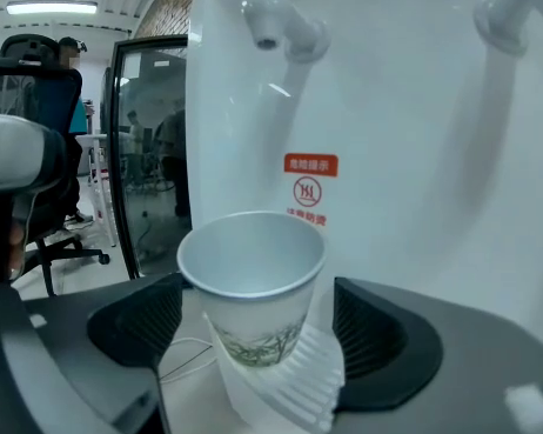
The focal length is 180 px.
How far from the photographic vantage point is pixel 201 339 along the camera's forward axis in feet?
1.635

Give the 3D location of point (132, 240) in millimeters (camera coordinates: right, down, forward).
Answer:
(-555, 111, 599)

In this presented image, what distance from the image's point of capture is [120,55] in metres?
0.343

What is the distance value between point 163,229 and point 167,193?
0.499ft

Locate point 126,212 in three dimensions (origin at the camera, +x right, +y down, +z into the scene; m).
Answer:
(-0.544, -0.003, 0.550)

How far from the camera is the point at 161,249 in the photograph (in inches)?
26.00

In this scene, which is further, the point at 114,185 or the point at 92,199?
the point at 92,199

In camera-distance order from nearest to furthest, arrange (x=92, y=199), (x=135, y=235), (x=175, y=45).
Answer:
1. (x=175, y=45)
2. (x=135, y=235)
3. (x=92, y=199)

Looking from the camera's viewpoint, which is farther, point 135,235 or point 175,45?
point 135,235

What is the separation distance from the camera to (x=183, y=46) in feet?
1.339

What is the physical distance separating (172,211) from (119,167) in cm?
26.0

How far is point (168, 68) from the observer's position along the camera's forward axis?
0.431m

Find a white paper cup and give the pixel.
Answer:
(254, 286)

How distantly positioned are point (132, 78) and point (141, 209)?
1.635ft

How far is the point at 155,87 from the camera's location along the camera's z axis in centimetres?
44.6

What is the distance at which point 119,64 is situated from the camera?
1.166 ft

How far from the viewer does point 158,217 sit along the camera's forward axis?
61.1 centimetres

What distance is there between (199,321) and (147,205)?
1.530 ft
